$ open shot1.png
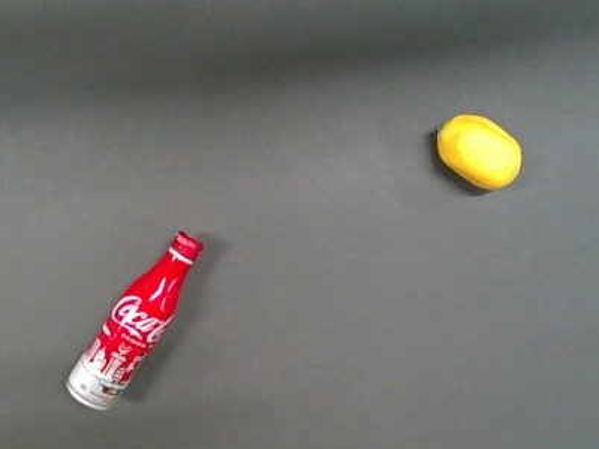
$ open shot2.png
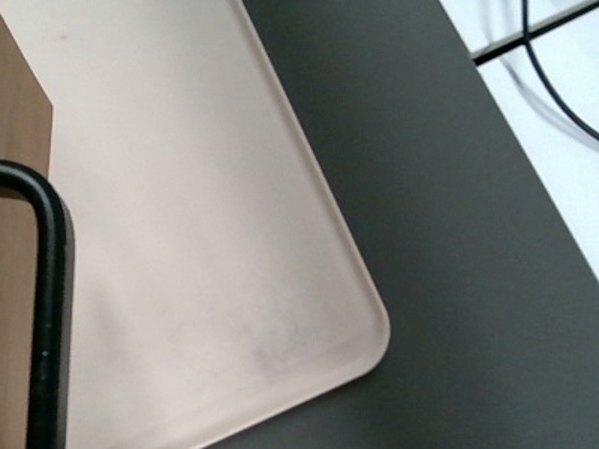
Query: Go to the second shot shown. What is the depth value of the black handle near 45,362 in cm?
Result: 12.9 cm.
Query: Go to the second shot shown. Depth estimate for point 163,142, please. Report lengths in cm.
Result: 41.1 cm.
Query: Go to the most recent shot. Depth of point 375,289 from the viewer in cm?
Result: 40.6 cm.
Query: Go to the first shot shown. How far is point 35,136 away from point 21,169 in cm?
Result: 3.5 cm.
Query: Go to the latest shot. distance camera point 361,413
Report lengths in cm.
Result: 39.1 cm.
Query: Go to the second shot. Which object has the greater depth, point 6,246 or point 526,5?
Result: Point 526,5.
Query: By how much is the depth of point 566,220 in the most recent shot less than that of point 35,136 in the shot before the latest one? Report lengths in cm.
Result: 7.1 cm.
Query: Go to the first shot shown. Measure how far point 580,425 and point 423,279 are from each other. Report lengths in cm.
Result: 22.9 cm.
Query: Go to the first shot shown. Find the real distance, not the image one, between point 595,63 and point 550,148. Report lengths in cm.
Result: 8.7 cm.
